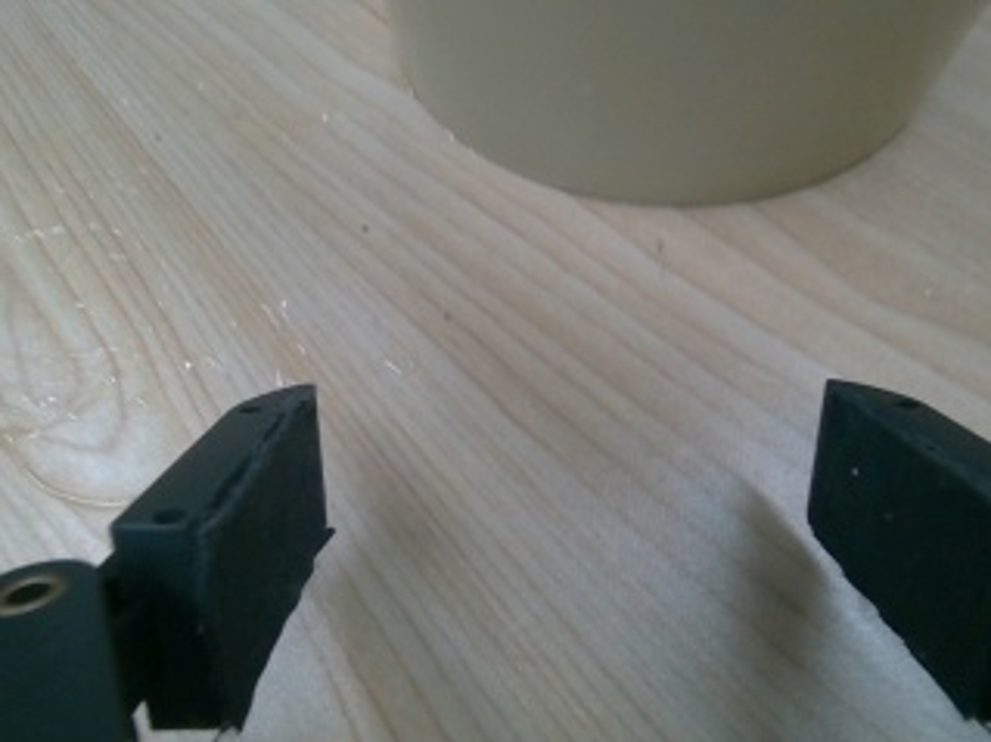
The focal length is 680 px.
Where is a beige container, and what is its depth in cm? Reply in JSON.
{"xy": [681, 100], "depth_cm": 11.9}
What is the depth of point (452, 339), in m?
0.13
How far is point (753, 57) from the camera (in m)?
0.11
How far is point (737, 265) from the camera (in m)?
0.13
